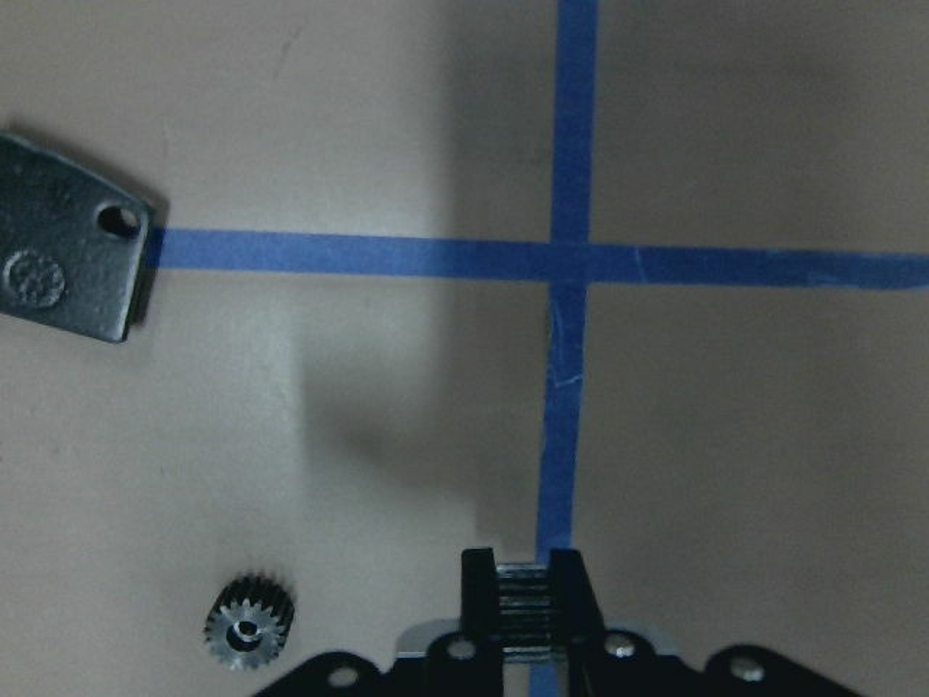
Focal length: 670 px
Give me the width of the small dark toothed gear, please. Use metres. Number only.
0.02
